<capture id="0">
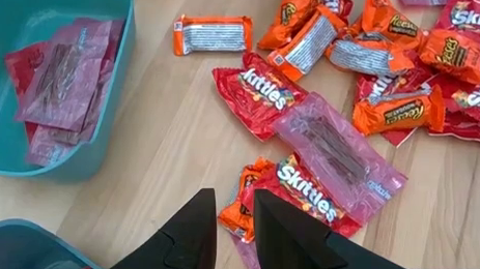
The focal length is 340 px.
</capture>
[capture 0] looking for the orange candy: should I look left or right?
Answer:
Right
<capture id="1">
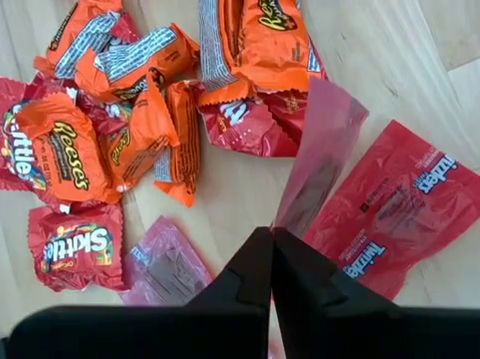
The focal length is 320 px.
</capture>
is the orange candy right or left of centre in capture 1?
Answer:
Left
